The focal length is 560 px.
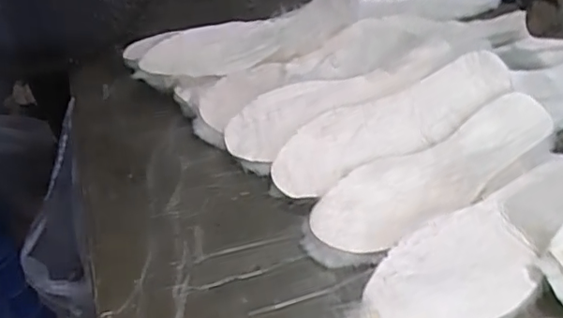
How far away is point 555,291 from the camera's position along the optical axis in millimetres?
402

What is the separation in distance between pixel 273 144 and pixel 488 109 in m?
0.218

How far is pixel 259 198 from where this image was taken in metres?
0.518

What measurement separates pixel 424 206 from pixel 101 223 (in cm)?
28.7

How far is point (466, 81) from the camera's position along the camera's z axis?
0.571 meters

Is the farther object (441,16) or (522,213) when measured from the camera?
(441,16)

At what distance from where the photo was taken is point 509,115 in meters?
0.544

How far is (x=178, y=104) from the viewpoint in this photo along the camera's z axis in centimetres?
61.0

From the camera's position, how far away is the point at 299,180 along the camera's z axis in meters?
0.505

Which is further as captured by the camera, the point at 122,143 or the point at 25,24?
the point at 25,24

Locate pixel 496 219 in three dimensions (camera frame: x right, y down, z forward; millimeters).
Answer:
(181, 50, 466)

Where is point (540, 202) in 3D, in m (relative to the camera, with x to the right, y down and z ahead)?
(0.214, 0.036, 0.459)

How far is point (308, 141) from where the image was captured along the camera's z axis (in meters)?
0.530

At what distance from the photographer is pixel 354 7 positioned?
26.70 inches

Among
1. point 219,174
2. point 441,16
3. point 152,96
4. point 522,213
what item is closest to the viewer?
point 522,213

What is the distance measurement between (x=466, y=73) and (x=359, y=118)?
0.412 ft

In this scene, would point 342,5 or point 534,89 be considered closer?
point 534,89

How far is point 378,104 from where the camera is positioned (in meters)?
0.565

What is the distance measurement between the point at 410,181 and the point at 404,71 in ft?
0.457

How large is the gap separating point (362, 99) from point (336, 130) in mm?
53

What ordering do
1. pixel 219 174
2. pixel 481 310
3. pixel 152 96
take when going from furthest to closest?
pixel 152 96 > pixel 219 174 > pixel 481 310

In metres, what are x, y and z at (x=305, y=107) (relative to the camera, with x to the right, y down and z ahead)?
(0.024, -0.051, 0.558)

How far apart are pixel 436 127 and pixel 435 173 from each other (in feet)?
0.192
